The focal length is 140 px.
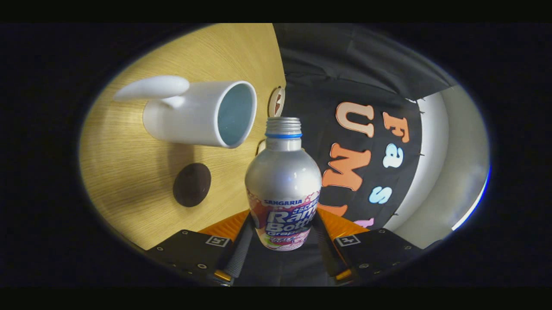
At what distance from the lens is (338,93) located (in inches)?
28.85

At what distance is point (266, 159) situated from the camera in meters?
0.104

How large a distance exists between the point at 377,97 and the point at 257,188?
102.9cm

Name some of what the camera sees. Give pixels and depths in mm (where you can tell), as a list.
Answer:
- small round wooden disc [276,101]
- pale wall [448,172]
- dark round coaster [192,184]
- silver bottle [282,181]: 96 mm
- wooden table [129,172]
- white cup [202,113]

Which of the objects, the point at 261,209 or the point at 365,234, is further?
the point at 261,209

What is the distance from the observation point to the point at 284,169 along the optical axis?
99 millimetres

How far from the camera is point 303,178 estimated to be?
0.100 meters

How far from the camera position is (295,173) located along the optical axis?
0.323ft

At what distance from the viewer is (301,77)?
2.521ft

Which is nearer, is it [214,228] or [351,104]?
[214,228]

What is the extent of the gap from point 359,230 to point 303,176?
7.3 centimetres

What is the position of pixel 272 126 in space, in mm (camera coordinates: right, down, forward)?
(-6, -27, 102)

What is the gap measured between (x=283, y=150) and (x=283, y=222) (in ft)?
0.231

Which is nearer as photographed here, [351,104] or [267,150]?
[267,150]

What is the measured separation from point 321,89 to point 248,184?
875mm

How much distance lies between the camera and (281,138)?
0.102 meters

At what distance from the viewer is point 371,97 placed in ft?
2.269

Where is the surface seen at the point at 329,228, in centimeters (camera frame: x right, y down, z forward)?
(4.1, 6.8, 9.7)
